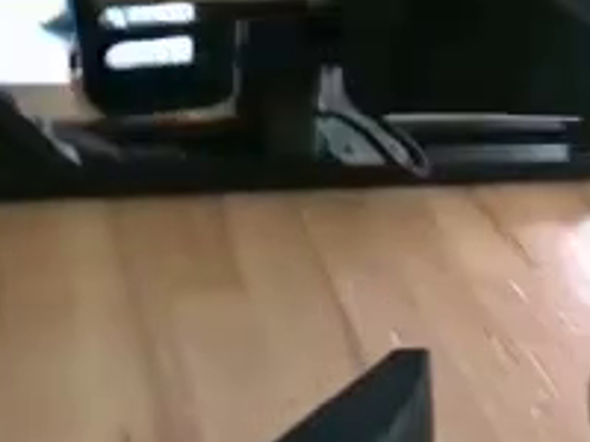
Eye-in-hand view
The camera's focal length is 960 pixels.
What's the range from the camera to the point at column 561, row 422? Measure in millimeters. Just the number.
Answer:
450
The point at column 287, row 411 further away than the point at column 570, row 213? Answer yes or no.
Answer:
no
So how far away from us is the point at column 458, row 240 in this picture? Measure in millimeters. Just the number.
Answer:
600
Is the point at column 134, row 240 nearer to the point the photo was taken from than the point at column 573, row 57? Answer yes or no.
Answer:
no
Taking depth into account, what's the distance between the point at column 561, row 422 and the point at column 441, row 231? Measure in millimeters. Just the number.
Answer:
188
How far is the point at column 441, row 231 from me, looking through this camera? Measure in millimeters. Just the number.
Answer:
610
